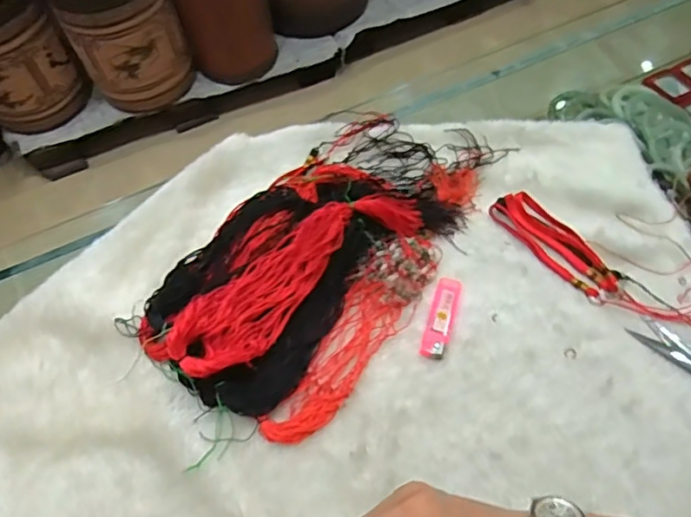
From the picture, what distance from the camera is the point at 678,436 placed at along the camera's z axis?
0.486 meters

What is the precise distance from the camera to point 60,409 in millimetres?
516

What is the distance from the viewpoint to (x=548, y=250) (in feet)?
1.880

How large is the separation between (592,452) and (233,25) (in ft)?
4.853

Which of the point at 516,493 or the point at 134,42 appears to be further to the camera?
the point at 134,42

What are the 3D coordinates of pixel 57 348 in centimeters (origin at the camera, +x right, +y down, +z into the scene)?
(-26.5, 8.3, 54.0)

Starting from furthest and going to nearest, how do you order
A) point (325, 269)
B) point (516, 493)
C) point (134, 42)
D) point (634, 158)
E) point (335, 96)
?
1. point (335, 96)
2. point (134, 42)
3. point (634, 158)
4. point (325, 269)
5. point (516, 493)

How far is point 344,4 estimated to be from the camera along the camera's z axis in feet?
5.759

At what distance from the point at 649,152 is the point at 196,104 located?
1397 millimetres

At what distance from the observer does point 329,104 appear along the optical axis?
1.949 metres

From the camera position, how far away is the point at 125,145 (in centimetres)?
180.0

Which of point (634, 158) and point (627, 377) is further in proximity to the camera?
point (634, 158)

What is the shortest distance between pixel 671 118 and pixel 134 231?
2.202 feet

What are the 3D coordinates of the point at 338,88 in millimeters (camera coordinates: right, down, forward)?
(-21, -561, 1924)

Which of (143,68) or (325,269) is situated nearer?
(325,269)

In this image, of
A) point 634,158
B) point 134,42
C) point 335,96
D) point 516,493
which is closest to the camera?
point 516,493

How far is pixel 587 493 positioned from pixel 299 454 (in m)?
0.233

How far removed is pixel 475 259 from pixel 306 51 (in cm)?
141.1

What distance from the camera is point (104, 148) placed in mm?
1791

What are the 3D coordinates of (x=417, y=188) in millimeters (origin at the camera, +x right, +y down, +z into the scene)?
(75, -73, 611)

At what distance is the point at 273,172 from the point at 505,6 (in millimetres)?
1798

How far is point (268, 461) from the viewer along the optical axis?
0.488 meters

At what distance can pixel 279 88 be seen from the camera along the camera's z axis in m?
1.803
